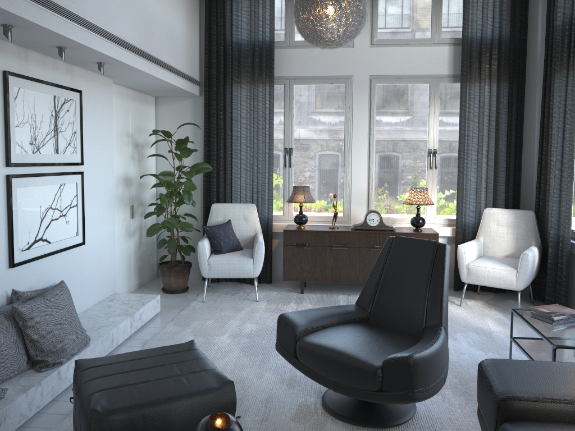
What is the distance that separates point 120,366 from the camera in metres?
2.10

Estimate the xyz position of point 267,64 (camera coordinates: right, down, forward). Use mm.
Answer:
(-202, -1292, 4894)

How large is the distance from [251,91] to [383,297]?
279 centimetres

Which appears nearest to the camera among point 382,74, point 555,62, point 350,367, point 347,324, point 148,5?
point 350,367

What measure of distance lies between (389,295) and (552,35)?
9.92 feet

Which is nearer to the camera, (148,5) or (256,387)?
(256,387)

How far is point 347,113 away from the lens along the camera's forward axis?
16.2 ft

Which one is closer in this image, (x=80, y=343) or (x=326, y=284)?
(x=80, y=343)

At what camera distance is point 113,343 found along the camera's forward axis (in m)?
3.21

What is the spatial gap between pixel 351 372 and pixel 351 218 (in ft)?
9.31

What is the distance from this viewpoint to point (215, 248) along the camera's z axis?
4506mm

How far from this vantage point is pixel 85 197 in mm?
3584

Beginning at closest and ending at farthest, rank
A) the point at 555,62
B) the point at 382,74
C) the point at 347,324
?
the point at 347,324 → the point at 555,62 → the point at 382,74

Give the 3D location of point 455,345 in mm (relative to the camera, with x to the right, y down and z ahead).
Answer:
(1139, 1019, 3380)

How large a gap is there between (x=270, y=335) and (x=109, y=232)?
1.55 meters

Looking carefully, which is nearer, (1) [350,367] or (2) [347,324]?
(1) [350,367]

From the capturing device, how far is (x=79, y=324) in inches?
113

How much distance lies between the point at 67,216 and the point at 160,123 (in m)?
2.04

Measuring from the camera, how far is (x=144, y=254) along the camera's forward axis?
16.2 feet

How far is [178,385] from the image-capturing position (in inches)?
76.7

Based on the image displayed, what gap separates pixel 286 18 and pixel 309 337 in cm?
346

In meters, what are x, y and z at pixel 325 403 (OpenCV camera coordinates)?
(0.19, 1.05, 2.51)

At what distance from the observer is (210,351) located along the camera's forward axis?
3.25 meters
